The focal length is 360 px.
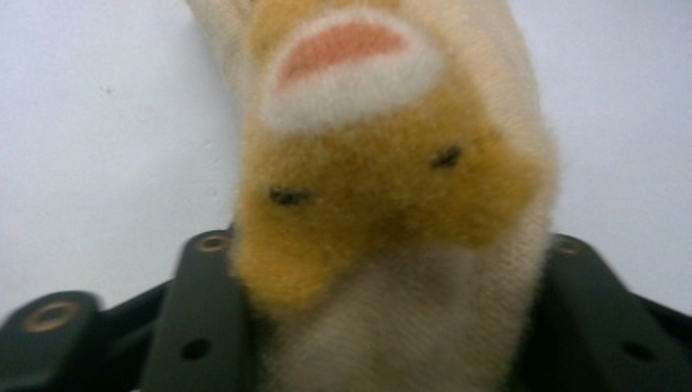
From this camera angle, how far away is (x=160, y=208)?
0.366 ft

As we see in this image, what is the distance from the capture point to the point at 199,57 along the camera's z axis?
0.127 meters

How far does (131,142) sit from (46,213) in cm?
3.3

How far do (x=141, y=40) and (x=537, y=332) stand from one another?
0.152 m

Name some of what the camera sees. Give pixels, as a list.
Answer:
- fuzzy glove (384,203)

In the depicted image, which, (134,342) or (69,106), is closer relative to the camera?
(134,342)

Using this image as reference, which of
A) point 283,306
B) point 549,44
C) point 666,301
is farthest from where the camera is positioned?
point 549,44

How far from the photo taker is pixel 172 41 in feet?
0.422

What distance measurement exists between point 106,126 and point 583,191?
162 mm

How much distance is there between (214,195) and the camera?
0.113 meters

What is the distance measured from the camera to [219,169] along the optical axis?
0.116 m

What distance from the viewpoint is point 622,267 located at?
0.112 metres

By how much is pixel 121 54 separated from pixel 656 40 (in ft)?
0.658

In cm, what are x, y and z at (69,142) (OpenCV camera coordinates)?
(-9.2, -1.8, 11.7)

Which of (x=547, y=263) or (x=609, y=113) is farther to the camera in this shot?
(x=609, y=113)

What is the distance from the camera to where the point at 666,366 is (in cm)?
5.0

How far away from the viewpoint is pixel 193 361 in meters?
0.052

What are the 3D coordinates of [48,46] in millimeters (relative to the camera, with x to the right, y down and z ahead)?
(-107, -54, 126)
